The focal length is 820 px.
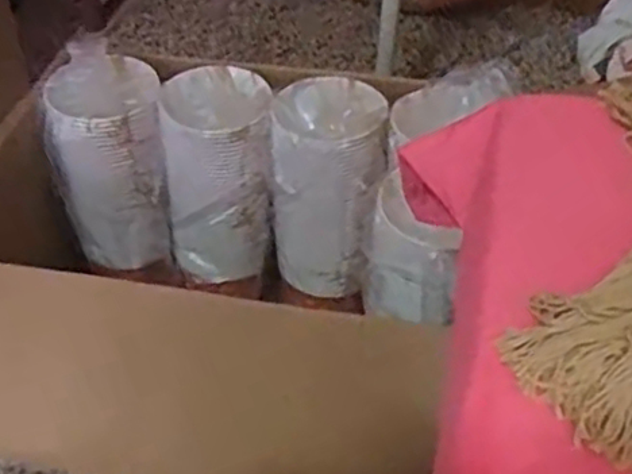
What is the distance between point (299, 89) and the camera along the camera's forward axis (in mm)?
1200

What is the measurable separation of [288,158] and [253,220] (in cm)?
16.3

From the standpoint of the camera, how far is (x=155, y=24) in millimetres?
2231

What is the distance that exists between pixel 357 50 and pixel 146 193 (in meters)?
1.055

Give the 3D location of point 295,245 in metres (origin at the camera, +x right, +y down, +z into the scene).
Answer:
(-0.033, 0.013, 1.275)

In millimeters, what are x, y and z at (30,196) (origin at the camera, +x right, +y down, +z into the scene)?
(-455, -65, 1285)

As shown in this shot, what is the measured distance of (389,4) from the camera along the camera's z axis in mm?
1674

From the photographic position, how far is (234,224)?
4.174 ft

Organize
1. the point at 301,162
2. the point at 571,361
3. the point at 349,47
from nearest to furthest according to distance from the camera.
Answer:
1. the point at 571,361
2. the point at 301,162
3. the point at 349,47

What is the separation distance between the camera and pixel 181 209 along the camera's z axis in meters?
1.269

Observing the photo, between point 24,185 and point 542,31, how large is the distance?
172.5 centimetres

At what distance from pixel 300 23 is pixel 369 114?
1.152 meters

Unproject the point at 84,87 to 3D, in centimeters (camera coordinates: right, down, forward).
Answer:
(-33.9, -21.9, 118.5)

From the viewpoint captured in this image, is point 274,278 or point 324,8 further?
point 324,8

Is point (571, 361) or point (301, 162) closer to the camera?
point (571, 361)

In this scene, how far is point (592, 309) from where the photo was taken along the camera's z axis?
45.6cm

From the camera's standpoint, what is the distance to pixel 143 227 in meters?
1.319

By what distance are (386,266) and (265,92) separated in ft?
1.139

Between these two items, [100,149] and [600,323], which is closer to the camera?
[600,323]

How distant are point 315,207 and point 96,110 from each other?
36.0cm

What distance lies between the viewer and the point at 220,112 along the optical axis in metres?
1.178

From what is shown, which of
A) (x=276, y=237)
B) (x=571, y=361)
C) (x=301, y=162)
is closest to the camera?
(x=571, y=361)

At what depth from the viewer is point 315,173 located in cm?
116.5
